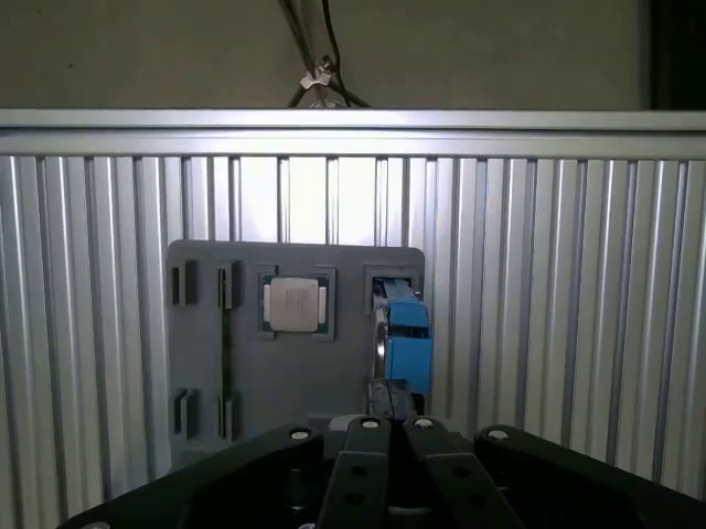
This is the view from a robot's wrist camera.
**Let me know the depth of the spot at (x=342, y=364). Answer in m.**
0.356 m.

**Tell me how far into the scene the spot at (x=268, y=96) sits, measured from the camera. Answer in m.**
1.104 m.

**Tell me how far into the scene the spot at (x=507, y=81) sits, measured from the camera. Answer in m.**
1.070 m.

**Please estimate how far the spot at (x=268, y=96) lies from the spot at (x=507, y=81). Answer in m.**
0.599 m.

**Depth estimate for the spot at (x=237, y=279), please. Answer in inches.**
13.3 in.

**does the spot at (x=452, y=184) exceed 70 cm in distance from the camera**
No.

